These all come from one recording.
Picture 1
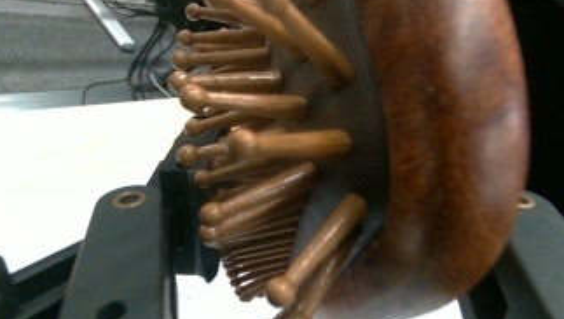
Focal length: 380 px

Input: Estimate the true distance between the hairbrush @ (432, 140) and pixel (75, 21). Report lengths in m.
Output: roughly 1.845 m
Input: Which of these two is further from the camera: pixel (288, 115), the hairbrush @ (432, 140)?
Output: pixel (288, 115)
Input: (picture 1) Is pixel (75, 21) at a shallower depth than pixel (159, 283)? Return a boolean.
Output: false
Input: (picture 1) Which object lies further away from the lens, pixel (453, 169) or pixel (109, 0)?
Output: pixel (109, 0)
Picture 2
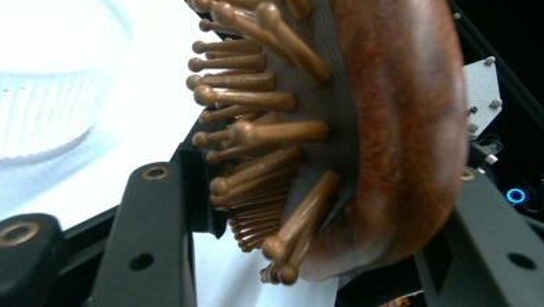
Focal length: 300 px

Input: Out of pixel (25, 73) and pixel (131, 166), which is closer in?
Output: pixel (25, 73)
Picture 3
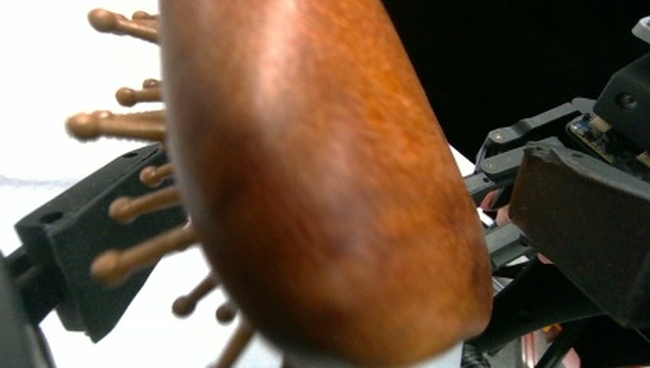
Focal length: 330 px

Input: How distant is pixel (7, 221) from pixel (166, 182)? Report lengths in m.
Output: roughly 0.165 m
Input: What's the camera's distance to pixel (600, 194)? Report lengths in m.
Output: roughly 0.066 m
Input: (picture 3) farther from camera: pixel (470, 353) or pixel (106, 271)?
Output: pixel (470, 353)
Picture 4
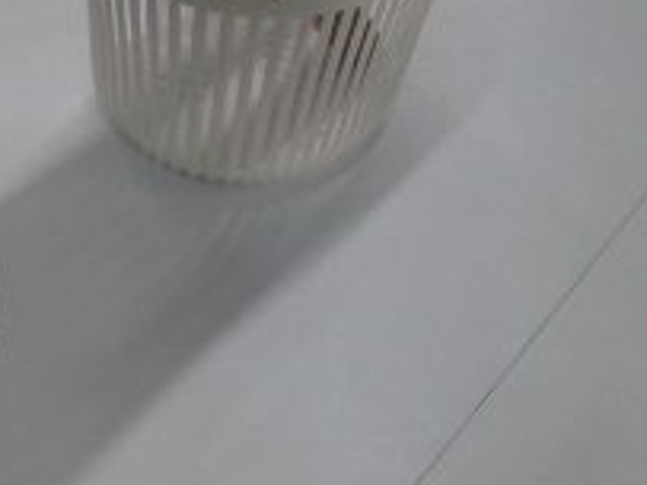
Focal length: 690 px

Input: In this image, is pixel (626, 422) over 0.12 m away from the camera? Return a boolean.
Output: true
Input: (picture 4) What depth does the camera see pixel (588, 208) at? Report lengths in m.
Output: roughly 0.294 m
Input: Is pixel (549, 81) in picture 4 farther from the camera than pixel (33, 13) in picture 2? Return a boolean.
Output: true
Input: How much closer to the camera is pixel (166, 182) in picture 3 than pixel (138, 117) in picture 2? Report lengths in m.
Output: 0.226 m
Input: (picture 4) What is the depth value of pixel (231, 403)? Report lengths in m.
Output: roughly 0.207 m
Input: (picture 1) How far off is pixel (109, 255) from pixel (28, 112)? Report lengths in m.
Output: roughly 0.347 m
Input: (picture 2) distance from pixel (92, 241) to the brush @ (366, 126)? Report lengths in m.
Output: roughly 0.071 m
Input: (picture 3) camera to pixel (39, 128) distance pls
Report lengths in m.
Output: roughly 0.198 m
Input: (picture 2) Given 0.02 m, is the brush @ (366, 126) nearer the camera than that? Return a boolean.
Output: false
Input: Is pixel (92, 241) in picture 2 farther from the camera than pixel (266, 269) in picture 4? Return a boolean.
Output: false
